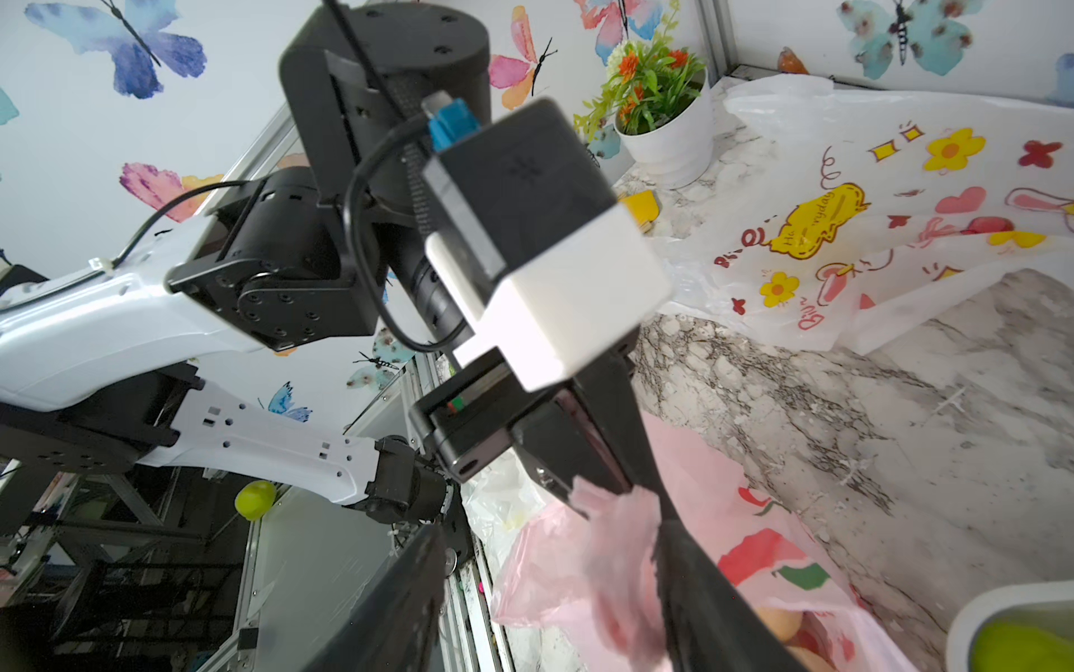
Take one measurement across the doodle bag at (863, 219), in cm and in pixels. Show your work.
Physical size ≈ 27.2 cm
Endpoints: (863, 93), (863, 353)
Size in pixels = 353 - 93 = 260 px
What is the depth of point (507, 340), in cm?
7.2
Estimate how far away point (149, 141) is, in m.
0.461
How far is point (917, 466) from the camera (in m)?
0.300
